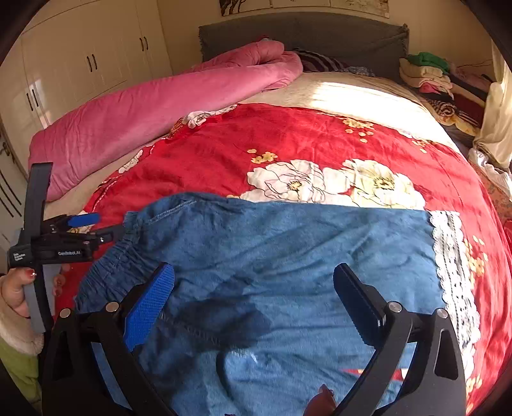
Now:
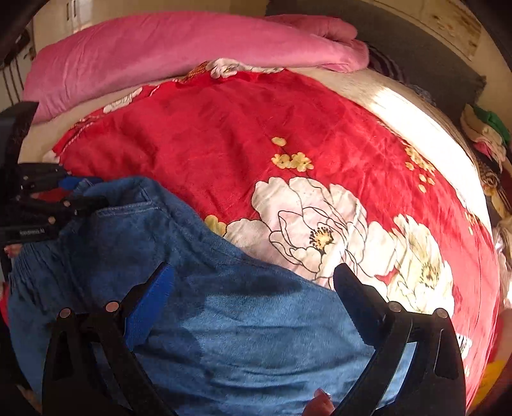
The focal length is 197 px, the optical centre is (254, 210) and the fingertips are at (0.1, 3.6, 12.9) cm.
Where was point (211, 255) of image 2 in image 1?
[236, 206]
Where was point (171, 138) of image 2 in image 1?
[185, 170]
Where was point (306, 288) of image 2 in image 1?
[293, 205]
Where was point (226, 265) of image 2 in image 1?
[246, 207]
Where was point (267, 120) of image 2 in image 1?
[239, 142]
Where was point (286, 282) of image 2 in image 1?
[281, 205]
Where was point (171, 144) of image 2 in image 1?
[187, 173]
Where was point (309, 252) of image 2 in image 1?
[289, 193]
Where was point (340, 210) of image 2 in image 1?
[301, 170]
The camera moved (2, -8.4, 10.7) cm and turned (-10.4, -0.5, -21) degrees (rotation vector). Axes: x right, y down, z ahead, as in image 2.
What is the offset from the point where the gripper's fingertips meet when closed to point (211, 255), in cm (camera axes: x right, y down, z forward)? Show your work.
Same point in image 1: (236, 206)
Lens distortion: small
Corrected for the turn = (236, 206) rotated by (10.4, 0.5, 21) degrees = (247, 164)
Parallax in y = 164 - 255 = -91 px
Pixels from centre = 164 - 210 = -46 px
Depth = (focal length * move down - pixels from centre * move ahead) / parallax = (197 * (-8.4) - (-46) * 10.7) / (-91) = (-1654.8 - (-492.2)) / (-91) = -1162.6 / (-91) = 12.8 cm
Right of the camera: about -2.9 cm
Down from the camera: about 3.0 cm
Offset = (right, down, depth) - fingertips = (-2.9, 3.0, 12.8) - (0.1, 3.6, 12.9) = (-3.0, -0.6, -0.1) cm
Between the fingers? maybe
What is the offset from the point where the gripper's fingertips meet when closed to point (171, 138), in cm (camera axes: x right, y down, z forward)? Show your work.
Same point in image 1: (185, 170)
Lens distortion: too large to triangulate
Estimated depth: about 19.6 cm
Right of the camera: about -9.4 cm
Down from the camera: about -8.1 cm
Offset = (right, down, depth) - fingertips = (-9.4, -8.1, 19.6) - (0.1, 3.6, 12.9) = (-9.5, -11.7, 6.7) cm
Between the fingers? no
